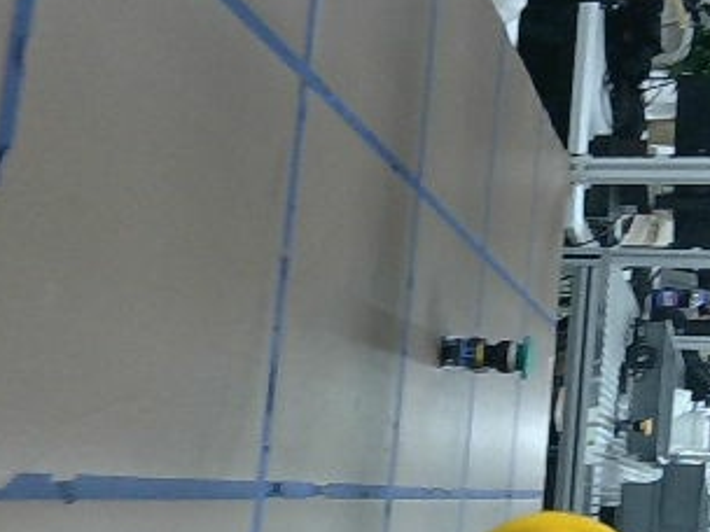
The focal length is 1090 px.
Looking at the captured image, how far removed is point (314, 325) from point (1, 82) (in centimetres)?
30.6

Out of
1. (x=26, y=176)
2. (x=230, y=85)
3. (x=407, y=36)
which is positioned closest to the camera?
(x=26, y=176)

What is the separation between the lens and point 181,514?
52.3 cm

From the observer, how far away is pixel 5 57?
412 millimetres

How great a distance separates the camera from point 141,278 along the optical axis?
494 millimetres

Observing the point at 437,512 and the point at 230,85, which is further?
the point at 437,512

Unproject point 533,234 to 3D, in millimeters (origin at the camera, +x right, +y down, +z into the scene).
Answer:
(213, -38, 1301)

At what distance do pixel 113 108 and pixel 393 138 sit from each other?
36.4 cm

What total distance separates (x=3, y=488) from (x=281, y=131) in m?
0.29

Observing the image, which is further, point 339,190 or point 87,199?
point 339,190

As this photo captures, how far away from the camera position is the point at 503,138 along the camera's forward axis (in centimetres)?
113.4

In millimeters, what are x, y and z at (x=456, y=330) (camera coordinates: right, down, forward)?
(92, 58, 989)

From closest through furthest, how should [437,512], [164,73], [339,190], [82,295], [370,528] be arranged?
[82,295] → [164,73] → [339,190] → [370,528] → [437,512]

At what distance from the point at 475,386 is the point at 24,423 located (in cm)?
68.4

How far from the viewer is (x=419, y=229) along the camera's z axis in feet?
2.89

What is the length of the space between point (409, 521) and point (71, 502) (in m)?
0.47

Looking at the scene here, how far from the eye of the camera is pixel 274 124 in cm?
62.5

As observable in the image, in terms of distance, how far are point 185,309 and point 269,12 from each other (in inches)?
7.11

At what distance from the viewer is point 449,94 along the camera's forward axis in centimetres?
94.7

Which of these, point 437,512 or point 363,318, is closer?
point 363,318

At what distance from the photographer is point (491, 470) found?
1134 mm

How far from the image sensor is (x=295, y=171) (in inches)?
25.68

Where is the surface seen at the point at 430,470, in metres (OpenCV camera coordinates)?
(0.064, 0.175, 0.926)
